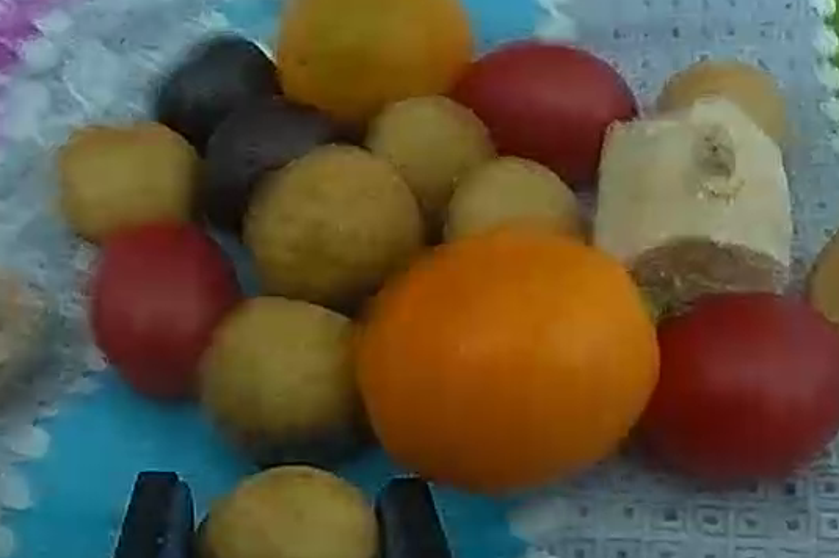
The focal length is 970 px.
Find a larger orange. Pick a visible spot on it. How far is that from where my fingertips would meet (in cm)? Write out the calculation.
Where the fingertips would meet: pixel (290, 526), depth ~ 12.9 cm
Larger orange: pixel (505, 359), depth ~ 11.2 cm
Ahead = object depth - fingertip depth = 11.2 - 12.9 = -1.7 cm
Right of the fingertips ~ 2.5 cm
Down from the fingertips ~ -2.5 cm
Straight-line distance = sqrt(ahead**2 + right**2 + down**2) = sqrt((-1.7)**2 + 2.5**2 + (-2.5)**2) = 3.9 cm
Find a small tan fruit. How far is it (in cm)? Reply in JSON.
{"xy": [287, 550], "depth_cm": 10.5}
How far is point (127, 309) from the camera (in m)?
0.149
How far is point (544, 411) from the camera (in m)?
0.110
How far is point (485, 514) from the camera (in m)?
0.129
